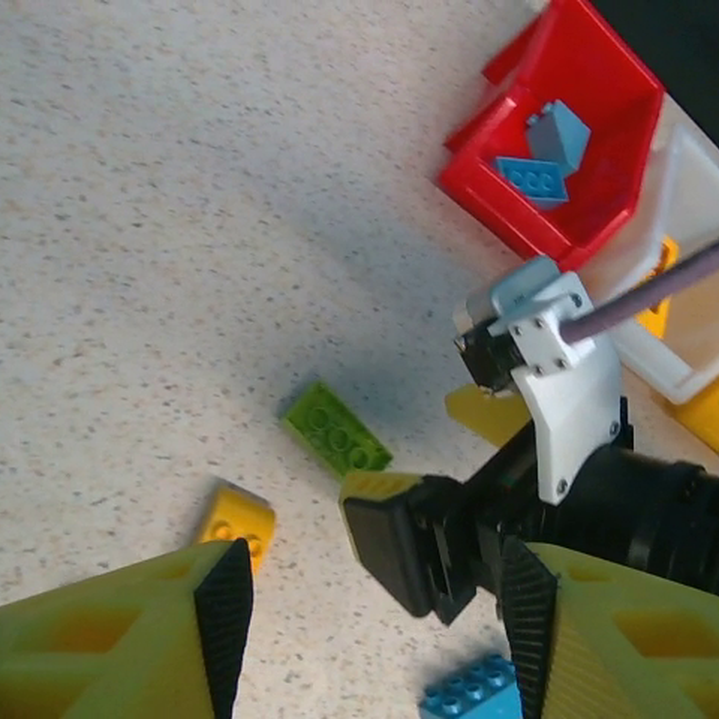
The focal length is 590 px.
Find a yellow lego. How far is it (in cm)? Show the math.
Location: (235, 516)
Endpoints: (207, 513), (269, 542)
Span in pixels = sqrt((269 - 207)^2 + (542 - 513)^2) = 68 px
Actual span ≈ 3.4 cm
Distance from the camera = focal length * actual span / span in pixels = 590 * 3.4 / 68 = 29.5 cm
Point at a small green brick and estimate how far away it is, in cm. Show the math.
Location: (318, 418)
Endpoints: (318, 456), (356, 418)
Span in pixels = sqrt((356 - 318)^2 + (456 - 418)^2) = 54 px
Actual span ≈ 3.1 cm
Distance from the camera = focal length * actual span / span in pixels = 590 * 3.1 / 54 = 33.9 cm
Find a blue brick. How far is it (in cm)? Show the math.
Location: (557, 135)
Endpoints: (535, 115), (580, 161)
Span in pixels = sqrt((580 - 535)^2 + (161 - 115)^2) = 64 px
Actual span ≈ 5.3 cm
Distance from the camera = focal length * actual span / span in pixels = 590 * 5.3 / 64 = 48.9 cm
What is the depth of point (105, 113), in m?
0.31
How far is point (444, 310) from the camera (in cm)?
39.4
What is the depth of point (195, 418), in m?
0.30
